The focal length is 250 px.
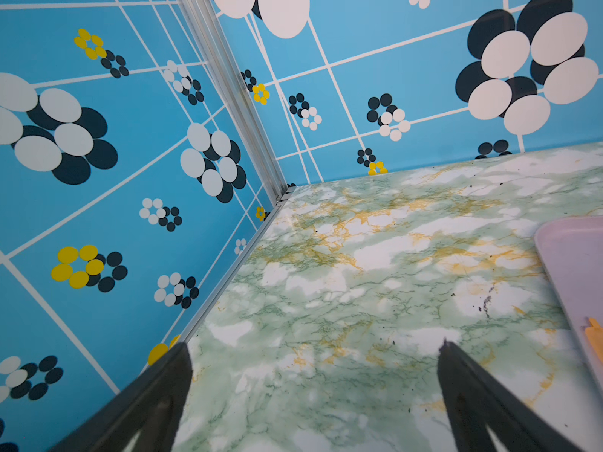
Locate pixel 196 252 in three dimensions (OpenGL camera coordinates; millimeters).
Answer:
(-168, -38, -417)

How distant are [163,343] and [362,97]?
0.478 m

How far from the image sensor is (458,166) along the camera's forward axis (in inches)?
15.51

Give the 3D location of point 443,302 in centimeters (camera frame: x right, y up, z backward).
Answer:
(13.6, -6.8, -24.2)

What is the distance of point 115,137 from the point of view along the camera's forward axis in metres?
0.323

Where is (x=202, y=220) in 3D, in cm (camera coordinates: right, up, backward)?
(-16.4, 1.1, -43.0)

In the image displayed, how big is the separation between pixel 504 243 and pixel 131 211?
44.4 centimetres

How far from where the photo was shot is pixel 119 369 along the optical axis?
31.6 cm

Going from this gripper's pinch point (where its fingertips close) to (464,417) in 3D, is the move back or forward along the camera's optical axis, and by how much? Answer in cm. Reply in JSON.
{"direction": "back", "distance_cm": 2.0}

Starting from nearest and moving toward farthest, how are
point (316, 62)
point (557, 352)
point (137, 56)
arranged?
1. point (557, 352)
2. point (137, 56)
3. point (316, 62)

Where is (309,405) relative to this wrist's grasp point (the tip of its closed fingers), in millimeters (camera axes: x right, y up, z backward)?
(4, -96, -125)

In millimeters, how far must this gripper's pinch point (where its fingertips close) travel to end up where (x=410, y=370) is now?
157

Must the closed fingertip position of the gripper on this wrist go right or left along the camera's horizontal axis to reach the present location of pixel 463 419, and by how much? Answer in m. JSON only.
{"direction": "right", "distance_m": 0.046}

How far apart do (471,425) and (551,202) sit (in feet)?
1.053

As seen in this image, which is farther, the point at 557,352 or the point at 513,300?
the point at 513,300

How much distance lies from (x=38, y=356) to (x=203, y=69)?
1.414 feet

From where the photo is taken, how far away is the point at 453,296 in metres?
0.243

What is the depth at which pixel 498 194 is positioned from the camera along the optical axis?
0.318 m

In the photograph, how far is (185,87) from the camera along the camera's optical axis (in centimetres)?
41.3

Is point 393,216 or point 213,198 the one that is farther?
point 213,198

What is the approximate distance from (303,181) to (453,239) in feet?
1.181

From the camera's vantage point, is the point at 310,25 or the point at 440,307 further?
the point at 310,25

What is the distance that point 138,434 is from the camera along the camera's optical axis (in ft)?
0.283

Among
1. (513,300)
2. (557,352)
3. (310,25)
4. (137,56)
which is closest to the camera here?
(557,352)

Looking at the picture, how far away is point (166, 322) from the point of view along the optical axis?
367 millimetres

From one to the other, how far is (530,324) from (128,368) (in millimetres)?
423

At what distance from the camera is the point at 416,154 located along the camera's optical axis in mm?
460
